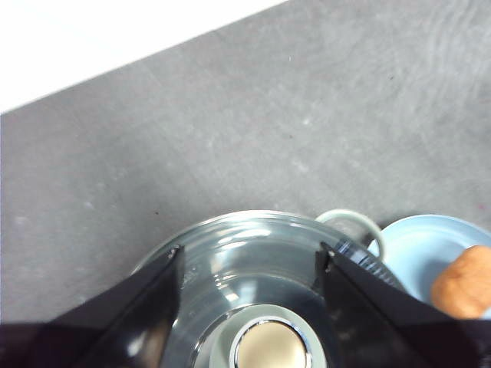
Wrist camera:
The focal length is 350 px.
From the end effector fingertips to the lid at (253, 245) it is 6.5 inches.
